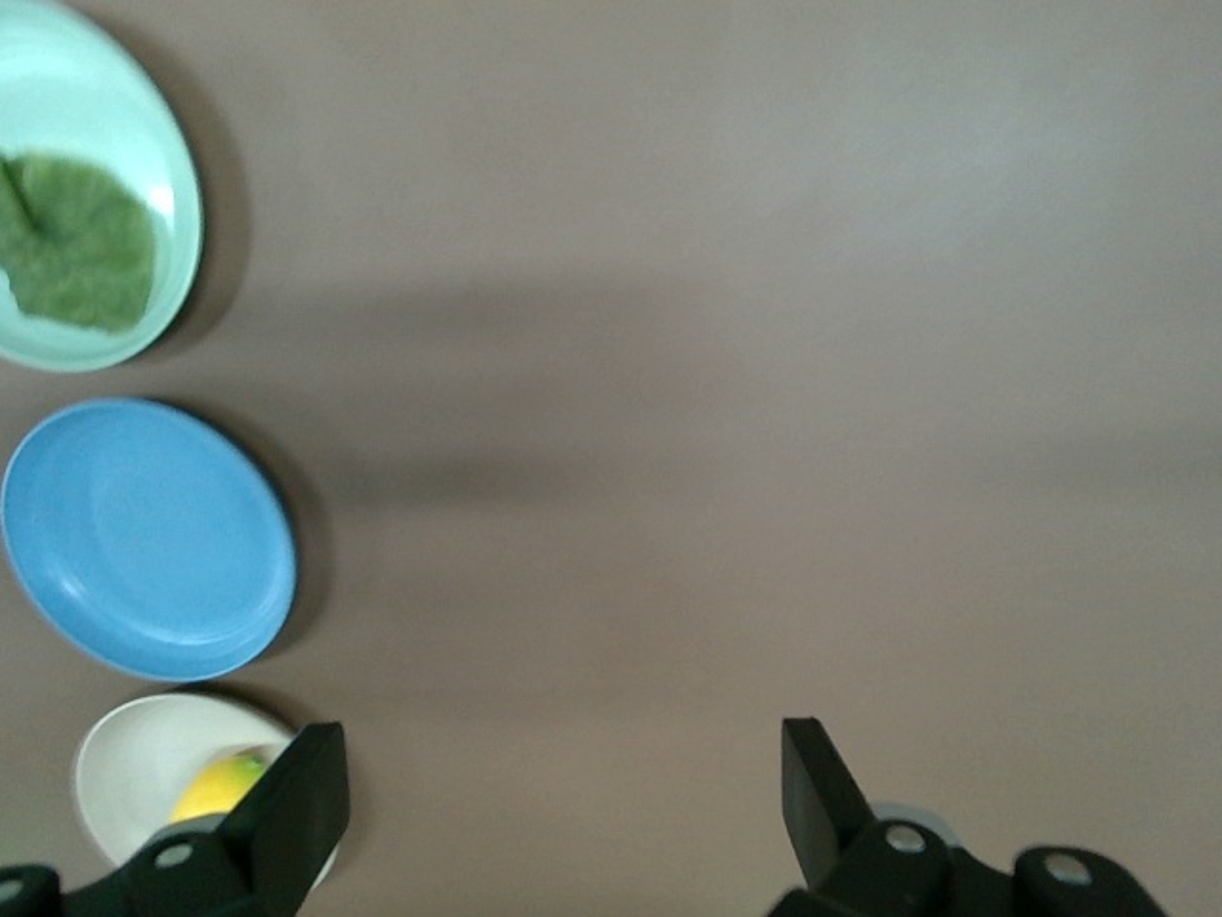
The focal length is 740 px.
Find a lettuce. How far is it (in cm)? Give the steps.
Position in the image: (75, 249)
Opposite edges: (78, 159), (78, 325)
Apparent span = 325 - 159 = 166 px
True span ≈ 9.6 cm
Depth = focal length × true span / apparent span = 740 × 9.6 / 166 = 42.8 cm
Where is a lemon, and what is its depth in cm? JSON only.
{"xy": [222, 784], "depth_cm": 51.2}
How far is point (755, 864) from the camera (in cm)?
54.1
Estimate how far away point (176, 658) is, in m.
0.51
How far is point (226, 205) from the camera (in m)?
0.43
